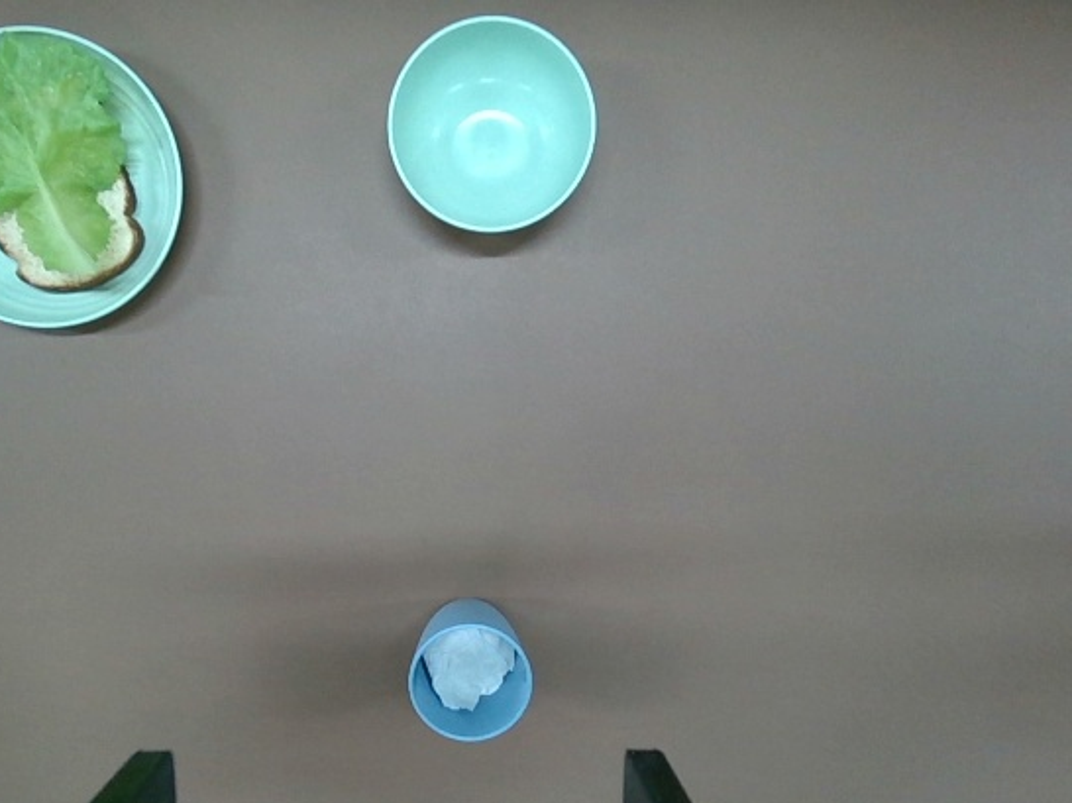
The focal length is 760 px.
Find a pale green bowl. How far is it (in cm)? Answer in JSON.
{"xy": [493, 108], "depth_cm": 53.3}
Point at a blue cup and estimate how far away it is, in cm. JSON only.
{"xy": [503, 707], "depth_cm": 52.4}
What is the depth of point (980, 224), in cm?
55.7
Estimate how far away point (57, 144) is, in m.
0.50
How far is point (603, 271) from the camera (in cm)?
55.8
